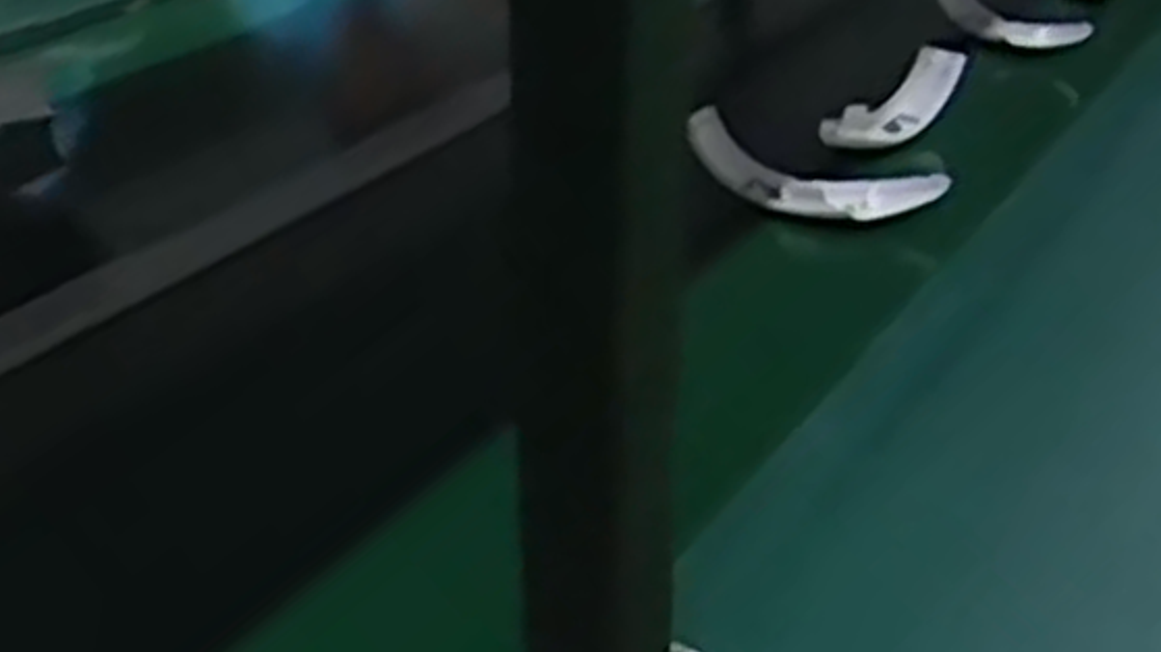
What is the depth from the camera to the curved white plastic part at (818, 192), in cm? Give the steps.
Edge pixels: (687, 126), (940, 199)
Actual size across the line of sight ≈ 18.1 cm
Size in the image = √((940 − 687)² + (199 − 126)²) = 263 px
Focal length ≈ 1540 px
Distance = focal length × actual size ÷ size in the image = 1540 × 18.1 ÷ 263 = 106.0 cm
